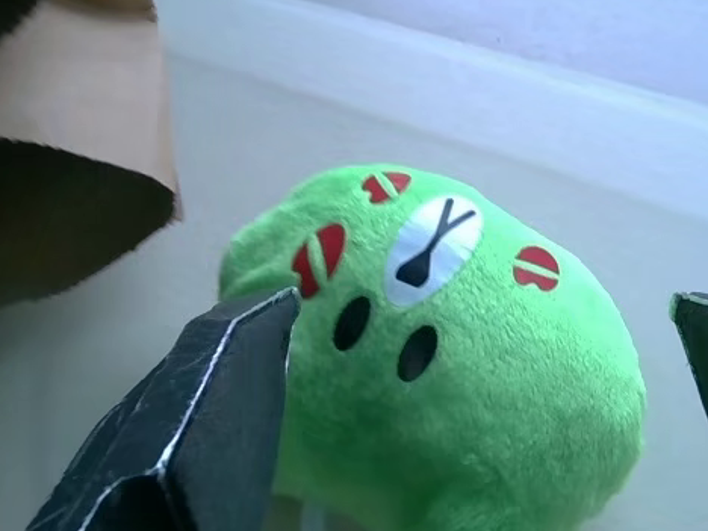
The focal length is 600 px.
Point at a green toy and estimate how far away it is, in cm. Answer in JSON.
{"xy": [466, 395], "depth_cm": 11.1}
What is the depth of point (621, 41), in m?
0.261
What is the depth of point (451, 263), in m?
0.126
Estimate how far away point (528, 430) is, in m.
0.109
